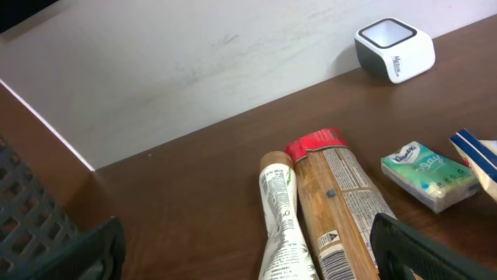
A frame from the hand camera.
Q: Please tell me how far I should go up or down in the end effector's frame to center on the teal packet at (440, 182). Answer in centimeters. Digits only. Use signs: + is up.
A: -6.8
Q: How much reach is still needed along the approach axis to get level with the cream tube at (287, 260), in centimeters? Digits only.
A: 8.0
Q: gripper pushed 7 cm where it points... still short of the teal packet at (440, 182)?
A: yes
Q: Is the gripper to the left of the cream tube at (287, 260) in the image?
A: yes
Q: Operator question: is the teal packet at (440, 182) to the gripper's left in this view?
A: no
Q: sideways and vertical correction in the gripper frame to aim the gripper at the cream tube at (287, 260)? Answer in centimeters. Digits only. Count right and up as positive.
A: [3.4, -11.8]
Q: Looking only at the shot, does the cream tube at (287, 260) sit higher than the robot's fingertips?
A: no
